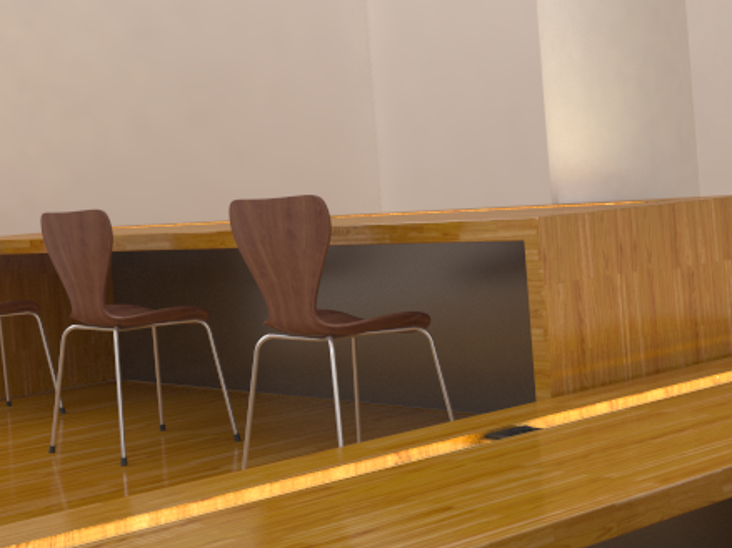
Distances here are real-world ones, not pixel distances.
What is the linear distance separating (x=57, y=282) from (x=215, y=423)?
146 cm

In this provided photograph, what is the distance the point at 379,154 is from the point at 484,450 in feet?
16.4

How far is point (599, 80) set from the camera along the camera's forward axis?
3993 millimetres

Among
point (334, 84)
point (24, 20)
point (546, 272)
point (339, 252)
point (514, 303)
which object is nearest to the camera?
point (546, 272)

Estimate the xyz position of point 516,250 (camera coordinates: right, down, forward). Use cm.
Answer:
(43, -7, 420)

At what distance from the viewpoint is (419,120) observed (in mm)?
7233

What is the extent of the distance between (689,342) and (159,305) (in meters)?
2.81

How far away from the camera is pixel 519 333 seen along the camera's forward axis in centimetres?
422

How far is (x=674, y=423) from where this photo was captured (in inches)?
105

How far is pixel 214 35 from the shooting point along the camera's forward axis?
6.91 metres

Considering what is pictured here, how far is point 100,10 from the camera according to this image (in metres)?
6.55

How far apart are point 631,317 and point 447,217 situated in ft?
1.83

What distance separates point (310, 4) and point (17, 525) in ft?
17.1

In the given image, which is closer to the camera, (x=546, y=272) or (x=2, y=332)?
(x=546, y=272)

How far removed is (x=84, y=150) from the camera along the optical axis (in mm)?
6513

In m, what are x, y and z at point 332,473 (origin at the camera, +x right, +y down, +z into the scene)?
(-0.05, 0.34, 2.56)

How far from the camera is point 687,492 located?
2195mm

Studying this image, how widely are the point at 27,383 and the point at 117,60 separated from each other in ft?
5.19

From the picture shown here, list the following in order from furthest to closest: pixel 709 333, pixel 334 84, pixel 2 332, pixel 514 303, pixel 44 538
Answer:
1. pixel 334 84
2. pixel 2 332
3. pixel 514 303
4. pixel 709 333
5. pixel 44 538

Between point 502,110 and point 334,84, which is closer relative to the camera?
point 502,110

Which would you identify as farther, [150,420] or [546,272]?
[150,420]

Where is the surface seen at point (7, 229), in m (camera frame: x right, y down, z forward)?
(-1.47, -0.19, 6.31)

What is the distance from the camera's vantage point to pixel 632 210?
10.8 feet
